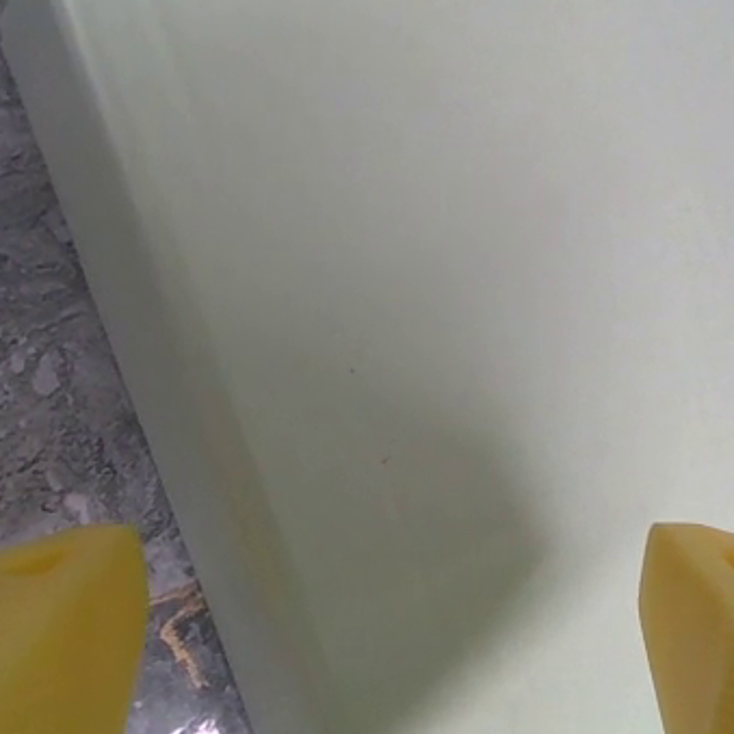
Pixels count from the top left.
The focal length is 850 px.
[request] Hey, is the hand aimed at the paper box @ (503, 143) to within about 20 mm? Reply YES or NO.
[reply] NO
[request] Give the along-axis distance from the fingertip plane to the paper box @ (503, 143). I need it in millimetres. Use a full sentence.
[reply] Along where the gripper points, the separation between its tips and the paper box @ (503, 143) is 28 mm.
